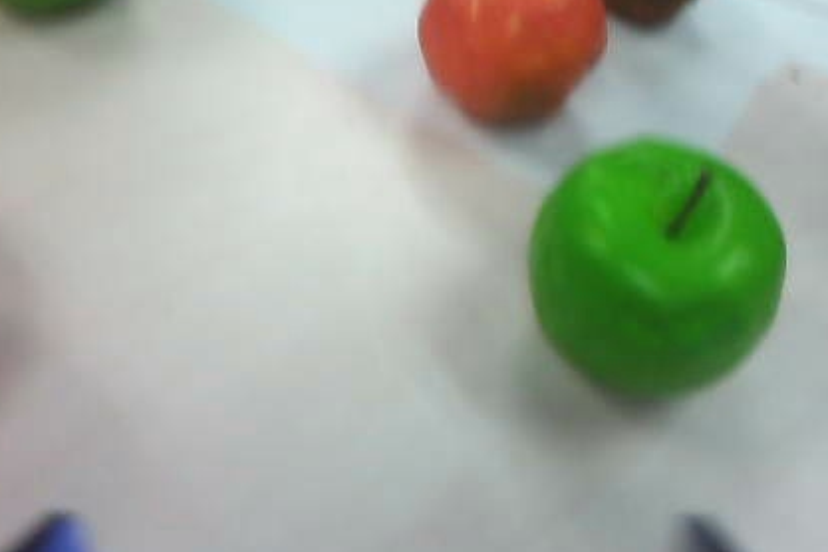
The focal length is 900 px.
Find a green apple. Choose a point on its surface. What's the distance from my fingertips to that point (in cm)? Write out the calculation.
Where the fingertips would meet: at (375, 528), depth ≈ 9.5 cm
Green apple: at (656, 245), depth ≈ 26.9 cm
Forward = object depth − fingertip depth = 26.9 − 9.5 = 17.4 cm
Right of the fingertips ≈ 6.7 cm
Down from the fingertips ≈ -1.5 cm
Total distance = √(forward² + right² + down²) = √(17.4² + 6.7² + (-1.5)²) = 18.7 cm
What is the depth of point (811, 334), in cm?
34.1
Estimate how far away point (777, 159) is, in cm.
40.1
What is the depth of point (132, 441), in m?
0.273
